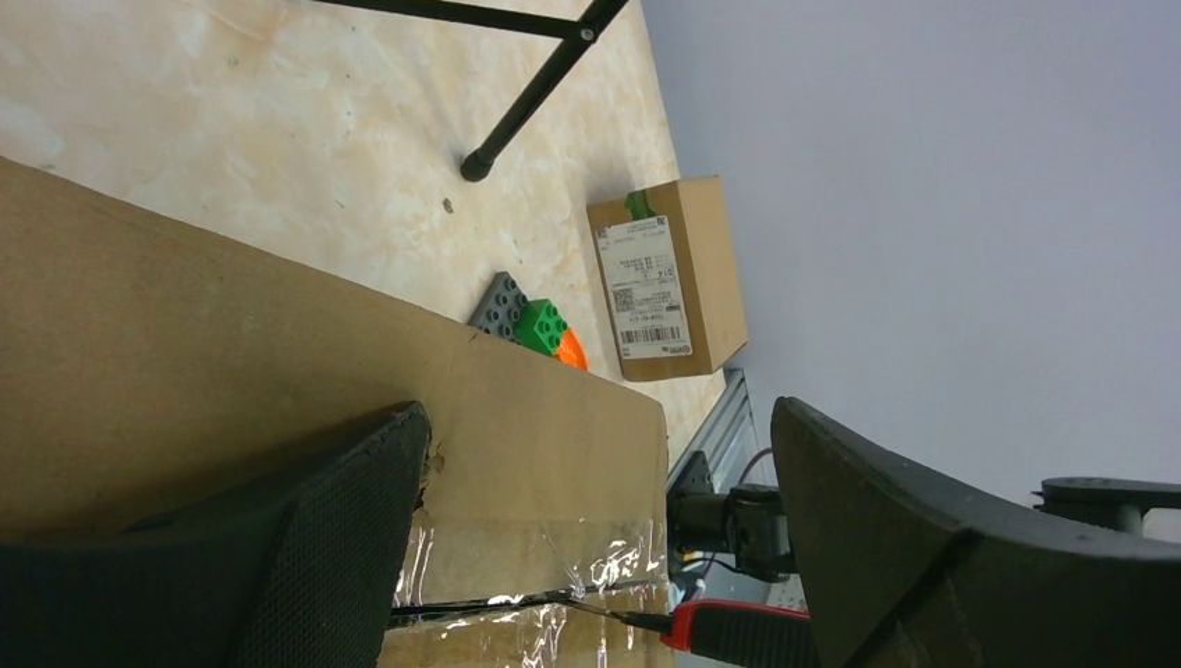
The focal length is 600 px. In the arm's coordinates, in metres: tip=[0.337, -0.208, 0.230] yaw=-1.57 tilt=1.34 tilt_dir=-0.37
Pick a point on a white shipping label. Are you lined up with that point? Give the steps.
White shipping label: at (637, 258)
Where the gripper would land if lowered vertically: (487, 421)
Gap right in the image ≈ 0.332 m
Gap up in the image ≈ 0.194 m
Image right, in the arm's axes = (cos(yaw), sin(yaw)) = (cos(-1.57), sin(-1.57)) = (0.001, -1.000)
Image up, in the arm's axes = (-sin(yaw), cos(yaw)) = (1.000, 0.001)
Move = gap right * image right + gap up * image up = 0.332 * (0.001, -1.000) + 0.194 * (1.000, 0.001) = (0.194, -0.332) m
Target = tip + move = (0.337, -0.208) + (0.194, -0.332) = (0.531, -0.540) m
Length of the move = sqrt(0.194^2 + (-0.332)^2) = 0.385 m
Lined up (within 0.02 m)? 0.385 >= 0.02, so no
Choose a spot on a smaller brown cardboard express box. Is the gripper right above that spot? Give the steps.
Smaller brown cardboard express box: at (658, 228)
Where the gripper would land if lowered vertically: (487, 421)
Gap right in the image ≈ 0.323 m
Gap up in the image ≈ 0.213 m
Image right, in the arm's axes = (cos(yaw), sin(yaw)) = (cos(-1.57), sin(-1.57)) = (0.001, -1.000)
Image up, in the arm's axes = (-sin(yaw), cos(yaw)) = (1.000, 0.001)
Move = gap right * image right + gap up * image up = 0.323 * (0.001, -1.000) + 0.213 * (1.000, 0.001) = (0.213, -0.323) m
Target = tip + move = (0.337, -0.208) + (0.213, -0.323) = (0.550, -0.531) m
Length of the move = sqrt(0.213^2 + (-0.323)^2) = 0.387 m
Lined up (within 0.02 m)? 0.387 >= 0.02, so no
